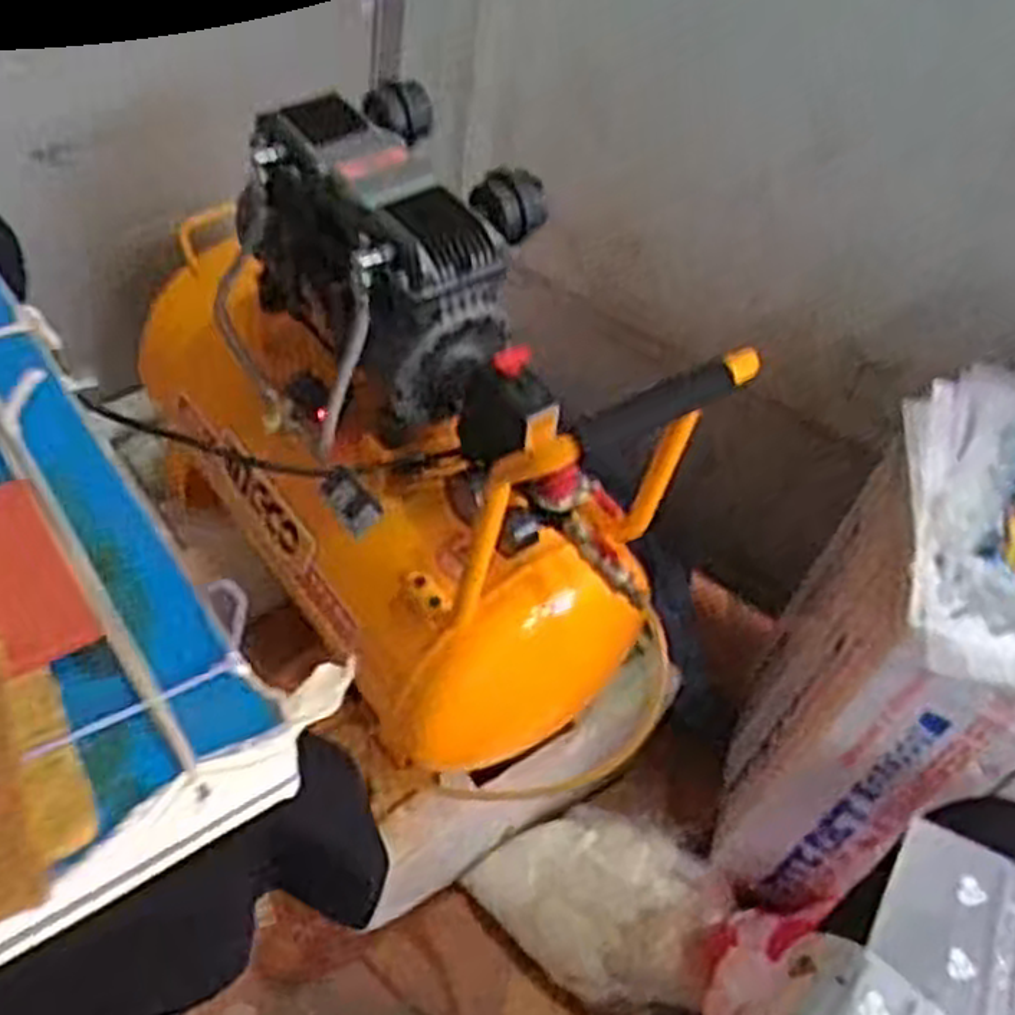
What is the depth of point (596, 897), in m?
1.29
